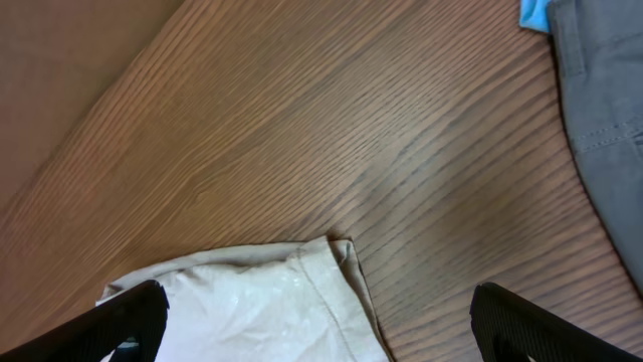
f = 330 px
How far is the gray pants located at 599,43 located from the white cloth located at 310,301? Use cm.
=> approximately 28.6 centimeters
